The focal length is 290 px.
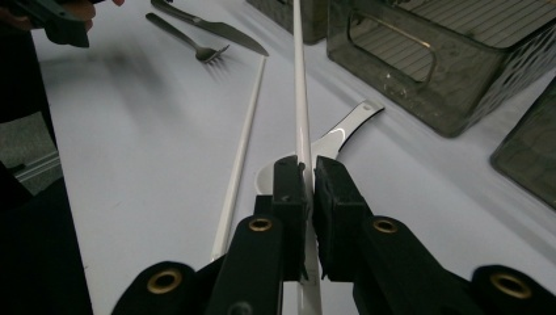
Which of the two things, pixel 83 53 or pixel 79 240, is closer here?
pixel 79 240

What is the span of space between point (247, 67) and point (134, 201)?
171 mm

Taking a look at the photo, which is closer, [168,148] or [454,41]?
[454,41]

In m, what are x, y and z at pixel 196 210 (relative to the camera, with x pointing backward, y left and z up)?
(-0.206, 0.059, -0.038)

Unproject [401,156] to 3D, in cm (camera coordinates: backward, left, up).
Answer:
(-21.1, -9.2, 0.0)

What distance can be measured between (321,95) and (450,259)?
0.162 meters

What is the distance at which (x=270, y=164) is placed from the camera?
21.1 centimetres

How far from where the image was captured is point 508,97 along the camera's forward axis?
0.736ft

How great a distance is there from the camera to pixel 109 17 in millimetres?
406

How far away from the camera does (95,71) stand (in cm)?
32.9

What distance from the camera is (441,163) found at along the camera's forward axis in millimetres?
203

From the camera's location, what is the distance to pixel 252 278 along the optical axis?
0.169 feet

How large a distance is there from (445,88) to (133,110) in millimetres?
271

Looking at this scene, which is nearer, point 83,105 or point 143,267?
point 143,267

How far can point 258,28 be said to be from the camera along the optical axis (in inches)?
13.44

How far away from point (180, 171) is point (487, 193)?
0.220m

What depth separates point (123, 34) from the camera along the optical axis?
0.371m

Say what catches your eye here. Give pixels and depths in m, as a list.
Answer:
- steel table knife (211, 24): 0.352 m
